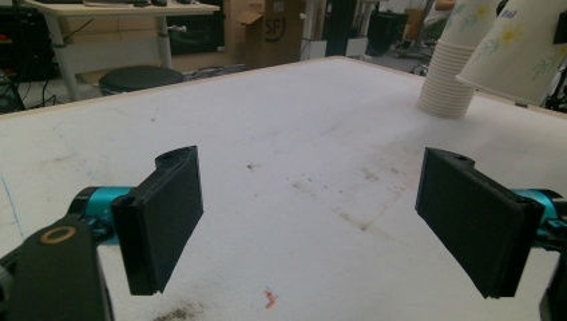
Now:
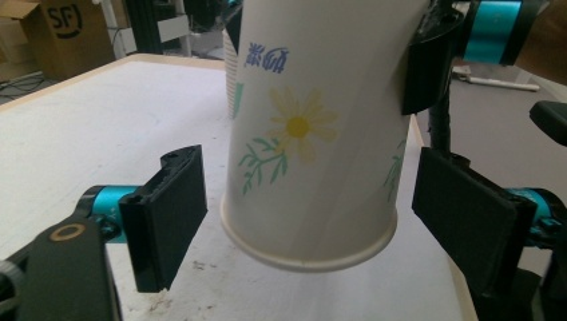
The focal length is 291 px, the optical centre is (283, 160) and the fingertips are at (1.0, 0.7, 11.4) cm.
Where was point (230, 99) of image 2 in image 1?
[424, 93]
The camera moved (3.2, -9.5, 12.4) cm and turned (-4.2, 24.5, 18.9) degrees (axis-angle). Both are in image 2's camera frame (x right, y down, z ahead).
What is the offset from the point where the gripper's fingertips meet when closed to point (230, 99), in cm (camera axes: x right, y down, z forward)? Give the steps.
Same point in image 1: (424, 93)
Lens distortion: small
Corrected for the turn = (424, 93) rotated by (4.2, -24.5, -18.9) degrees = (263, 57)
Shift in y = 57 - 99 = -42 px
Pixels from centre = 57 - 160 = -103 px
Depth = (focal length * move down - pixels from centre * move ahead) / shift = (291 * (-9.5) - (-103) * 12.4) / (-42) = (-2764.5 - (-1277.2)) / (-42) = -1487.3 / (-42) = 35.4 cm
Right of the camera = (x - centre x) * depth / focal length = (230 - 283) * 35.4 / 291 = -6.4 cm
Down from the camera = (y - centre y) * depth / focal length = (99 - 160) * 35.4 / 291 = -7.4 cm
Offset = (right, down, depth) - fingertips = (-6.4, -7.4, 35.4) - (1.0, 0.7, 11.4) = (-7.4, -8.1, 24.0) cm
Is that point where the fingertips would close? no
